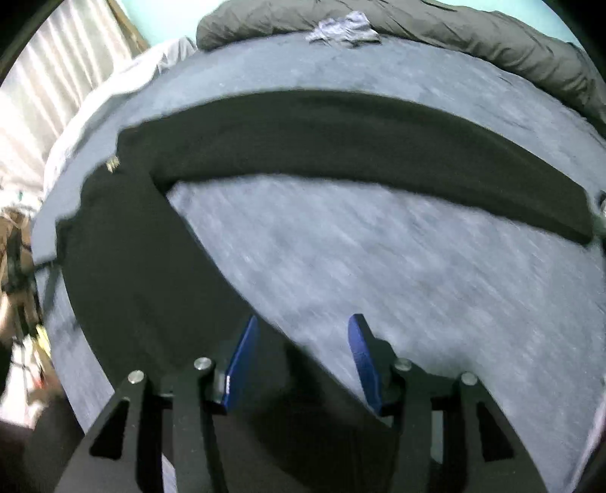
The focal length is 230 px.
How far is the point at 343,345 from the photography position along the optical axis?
16.5cm

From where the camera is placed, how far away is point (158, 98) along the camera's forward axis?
525mm

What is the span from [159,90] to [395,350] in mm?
1030

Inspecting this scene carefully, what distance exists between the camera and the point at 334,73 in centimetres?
33.8

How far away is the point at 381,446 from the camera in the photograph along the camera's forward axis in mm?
120

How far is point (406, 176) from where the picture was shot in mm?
196

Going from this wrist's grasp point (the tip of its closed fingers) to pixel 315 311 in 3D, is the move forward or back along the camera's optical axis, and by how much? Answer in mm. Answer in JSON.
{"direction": "forward", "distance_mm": 50}

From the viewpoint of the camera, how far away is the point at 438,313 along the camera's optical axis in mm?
153

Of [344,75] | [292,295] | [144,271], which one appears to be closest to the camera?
[292,295]

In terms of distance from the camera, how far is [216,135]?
0.278m

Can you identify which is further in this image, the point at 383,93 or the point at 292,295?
the point at 383,93

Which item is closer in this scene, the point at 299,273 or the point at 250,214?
the point at 299,273

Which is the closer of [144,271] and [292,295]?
[292,295]

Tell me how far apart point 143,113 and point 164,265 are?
640mm

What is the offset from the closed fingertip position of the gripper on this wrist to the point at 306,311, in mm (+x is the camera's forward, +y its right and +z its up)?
(51, 2, -4)

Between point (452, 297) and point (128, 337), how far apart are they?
31.1 cm

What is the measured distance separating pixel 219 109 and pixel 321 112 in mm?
183

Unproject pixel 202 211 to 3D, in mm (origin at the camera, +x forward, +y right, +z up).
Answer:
(244, -113, 55)

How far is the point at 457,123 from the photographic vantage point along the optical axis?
0.202 m

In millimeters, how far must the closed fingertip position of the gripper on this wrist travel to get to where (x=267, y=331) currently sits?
62

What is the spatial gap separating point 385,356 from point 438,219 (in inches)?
6.12

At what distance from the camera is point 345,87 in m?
0.305

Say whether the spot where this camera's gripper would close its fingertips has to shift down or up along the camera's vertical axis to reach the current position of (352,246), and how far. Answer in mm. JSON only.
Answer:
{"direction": "up", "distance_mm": 48}

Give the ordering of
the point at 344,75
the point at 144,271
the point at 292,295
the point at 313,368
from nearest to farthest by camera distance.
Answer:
1. the point at 313,368
2. the point at 292,295
3. the point at 144,271
4. the point at 344,75

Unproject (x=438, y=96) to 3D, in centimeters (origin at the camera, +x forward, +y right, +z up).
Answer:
(26.6, 22.4, 26.9)

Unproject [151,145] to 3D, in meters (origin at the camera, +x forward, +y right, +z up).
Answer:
(0.327, -0.280, 0.212)

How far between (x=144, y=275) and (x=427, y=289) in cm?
27.5
